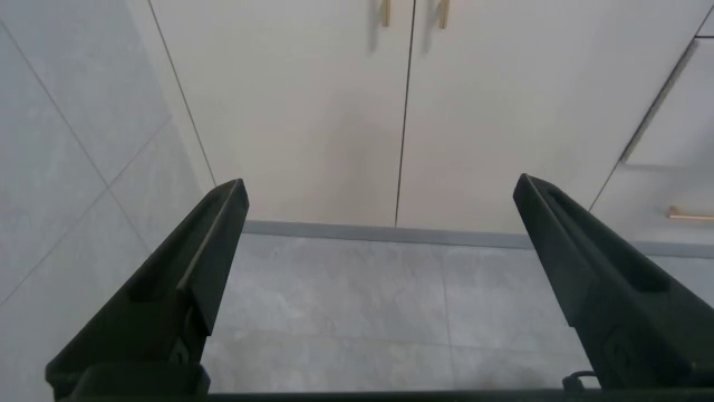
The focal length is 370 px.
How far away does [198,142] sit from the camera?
2.422 feet

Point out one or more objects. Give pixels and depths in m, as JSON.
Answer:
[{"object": "floor", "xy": [334, 334], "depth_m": 0.825}]

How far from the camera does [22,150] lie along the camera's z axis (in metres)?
0.403

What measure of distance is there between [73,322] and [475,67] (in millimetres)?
702

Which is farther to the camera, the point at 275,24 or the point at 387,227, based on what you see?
the point at 387,227

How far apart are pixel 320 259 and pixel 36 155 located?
25.34 inches

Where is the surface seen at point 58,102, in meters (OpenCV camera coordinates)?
(-0.370, -0.128, 0.445)

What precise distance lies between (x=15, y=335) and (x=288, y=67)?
51.2 centimetres

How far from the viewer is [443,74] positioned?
60.8cm

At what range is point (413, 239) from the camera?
995mm

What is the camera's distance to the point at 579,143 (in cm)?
68.5

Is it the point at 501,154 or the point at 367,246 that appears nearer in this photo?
the point at 501,154

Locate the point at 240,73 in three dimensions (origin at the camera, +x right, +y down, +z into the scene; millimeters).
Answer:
(-202, -230, 629)

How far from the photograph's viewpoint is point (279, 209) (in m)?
0.864

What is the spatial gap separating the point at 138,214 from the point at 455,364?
68.5 cm

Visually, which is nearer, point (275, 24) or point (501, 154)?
point (275, 24)

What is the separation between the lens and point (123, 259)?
1.892ft

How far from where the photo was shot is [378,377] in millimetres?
757
